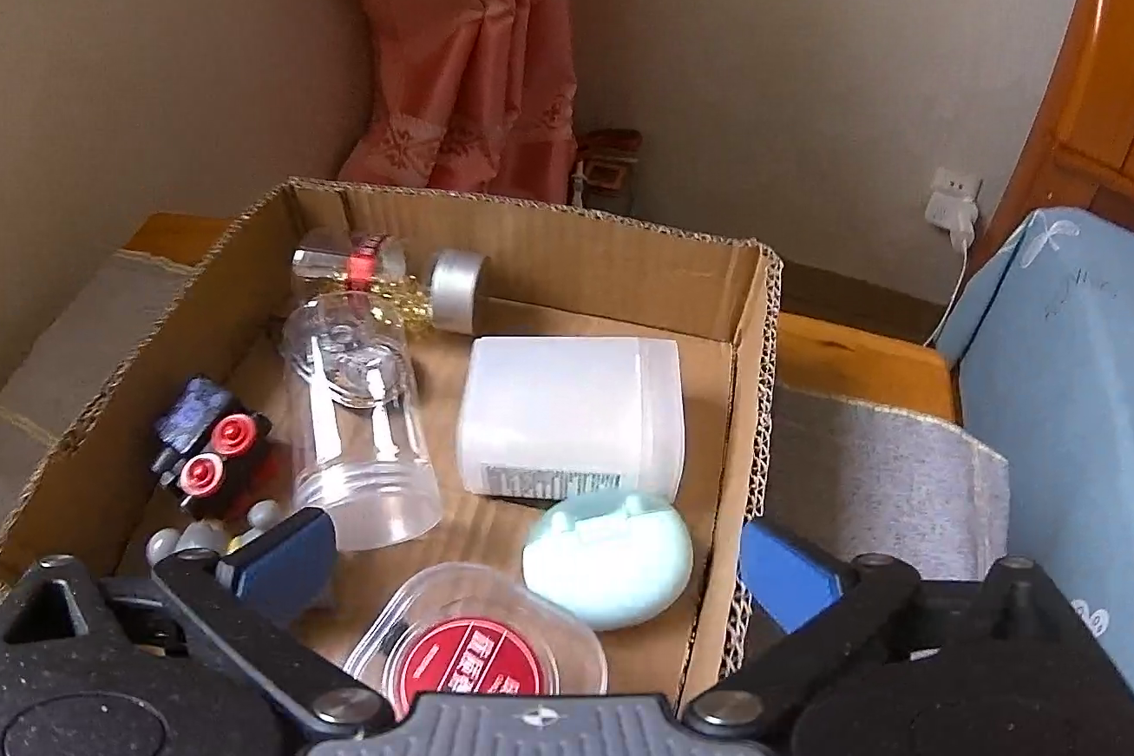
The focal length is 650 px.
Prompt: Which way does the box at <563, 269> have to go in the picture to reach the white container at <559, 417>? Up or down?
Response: down

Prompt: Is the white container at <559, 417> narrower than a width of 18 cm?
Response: yes

